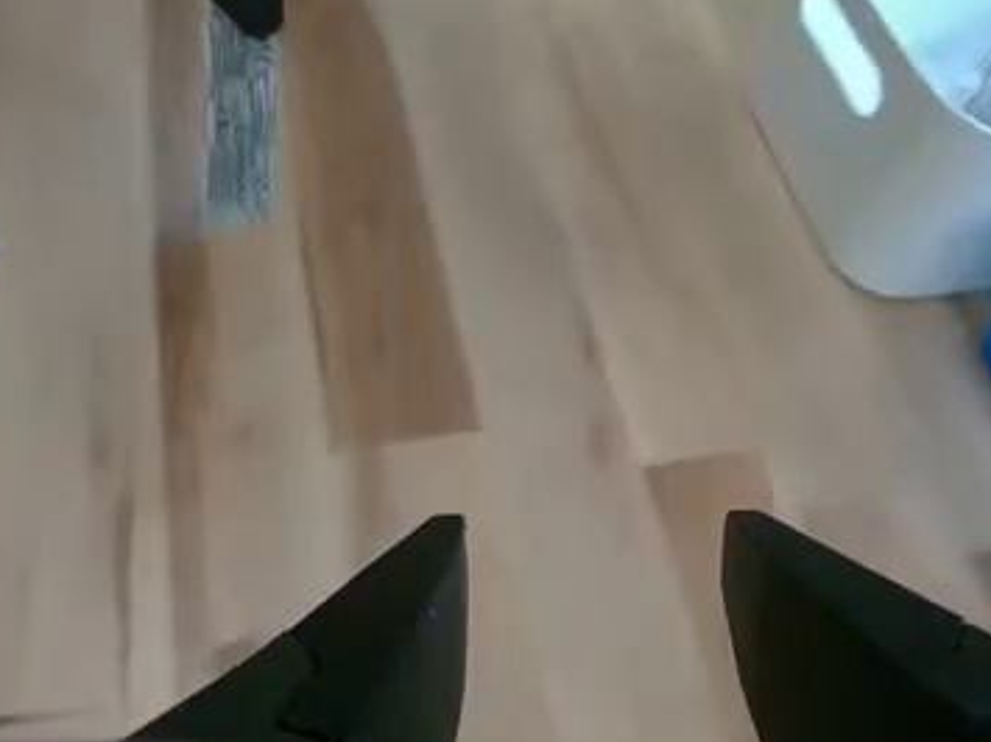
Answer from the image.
To reach the plain white solid-walled bin @ x=900, y=235, the hand has to go right.
The gripper's remaining advance to be level with the plain white solid-walled bin @ x=900, y=235 is 19.4 cm.
